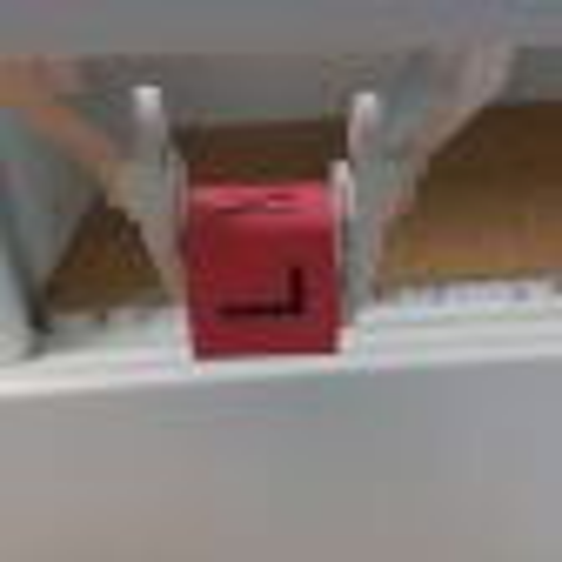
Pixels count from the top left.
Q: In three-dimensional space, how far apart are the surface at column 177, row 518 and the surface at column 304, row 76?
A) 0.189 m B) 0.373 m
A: B) 0.373 m
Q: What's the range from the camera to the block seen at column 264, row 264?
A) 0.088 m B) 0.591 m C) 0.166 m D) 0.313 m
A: C) 0.166 m
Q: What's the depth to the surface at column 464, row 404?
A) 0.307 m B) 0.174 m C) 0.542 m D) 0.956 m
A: A) 0.307 m
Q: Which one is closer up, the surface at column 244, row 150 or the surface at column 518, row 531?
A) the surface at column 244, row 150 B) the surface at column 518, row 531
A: B) the surface at column 518, row 531
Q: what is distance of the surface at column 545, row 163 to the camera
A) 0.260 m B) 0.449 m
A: B) 0.449 m
